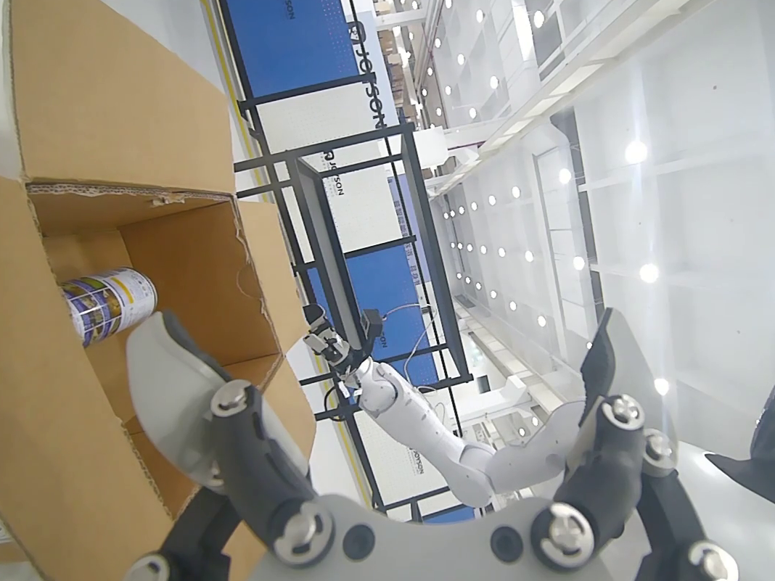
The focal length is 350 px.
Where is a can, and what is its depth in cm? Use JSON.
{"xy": [109, 303], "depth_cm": 31.2}
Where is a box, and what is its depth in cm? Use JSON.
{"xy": [122, 136], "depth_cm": 23.6}
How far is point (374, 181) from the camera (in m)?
2.998
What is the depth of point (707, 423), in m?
4.096
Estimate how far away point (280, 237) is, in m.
0.598
